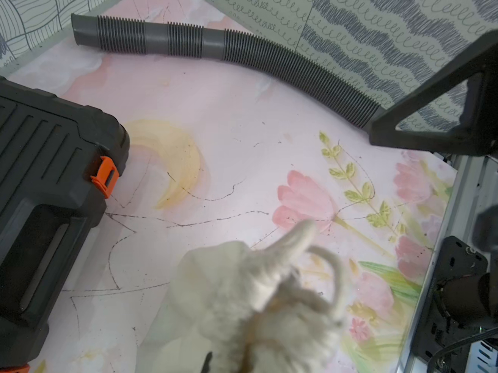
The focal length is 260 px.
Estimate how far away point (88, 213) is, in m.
0.298
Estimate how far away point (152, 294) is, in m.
0.330
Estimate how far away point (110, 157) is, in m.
0.319
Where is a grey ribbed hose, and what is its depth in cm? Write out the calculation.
Location: (110, 33)
Edges: (87, 16), (374, 101)
Span in pixels = √((374 − 87)² + (101 − 16)²) = 299 px
True span ≈ 49.1 cm
Depth = focal length × true span ÷ span in pixels = 260 × 49.1 ÷ 299 = 42.7 cm
